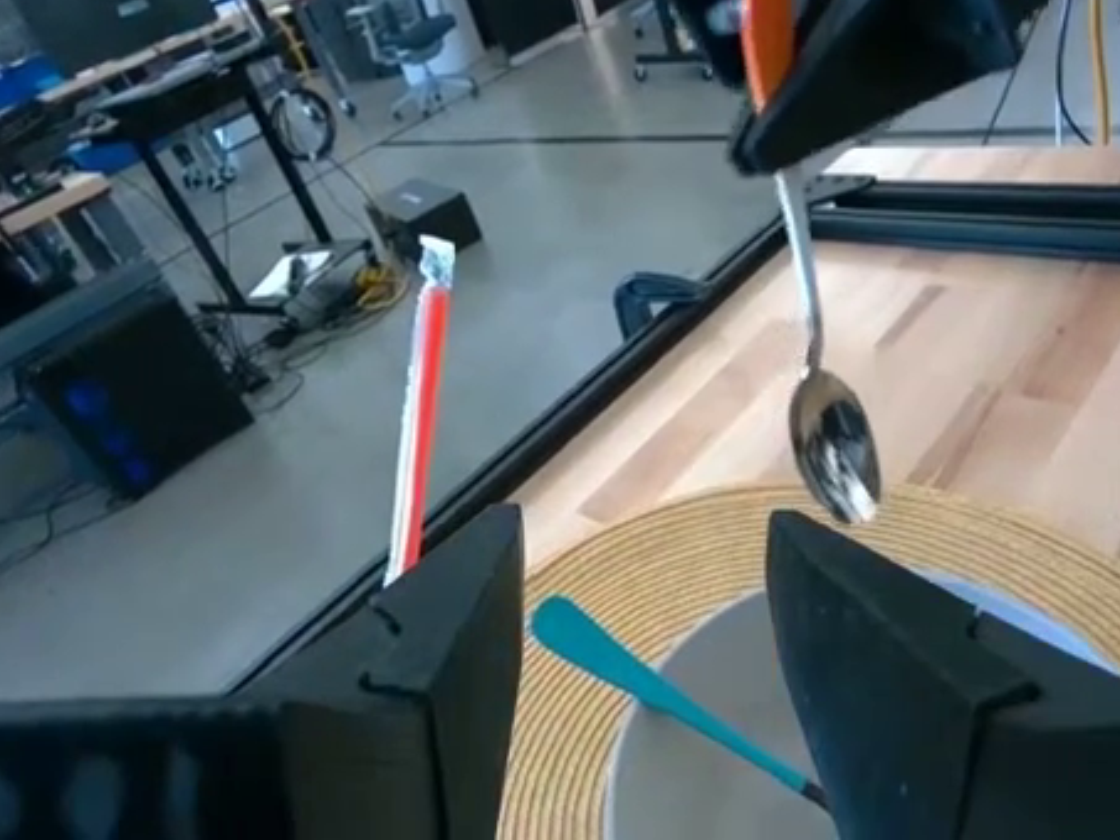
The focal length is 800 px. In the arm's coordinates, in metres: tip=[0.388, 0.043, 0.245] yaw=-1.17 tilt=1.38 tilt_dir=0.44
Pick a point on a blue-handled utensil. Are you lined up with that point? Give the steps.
Blue-handled utensil: at (564, 628)
Where the gripper would land if lowered vertically: below the picture
Offset right in the picture ~ -0.051 m
Offset up in the picture ~ 0.131 m
Picture right, in the arm's axes = (cos(yaw), sin(yaw)) = (cos(-1.17), sin(-1.17)) = (0.390, -0.921)
Picture up, in the arm's axes = (-sin(yaw), cos(yaw)) = (0.921, 0.390)
Move = offset right * picture right + offset up * picture up = -0.051 * (0.390, -0.921) + 0.131 * (0.921, 0.390) = (0.101, 0.098) m
New position = tip + move = (0.388, 0.043) + (0.101, 0.098) = (0.489, 0.141) m
Distance to move = sqrt(0.101**2 + 0.098**2) = 0.141 m
Lined up (within 0.02 m)? 0.141 >= 0.02, so no
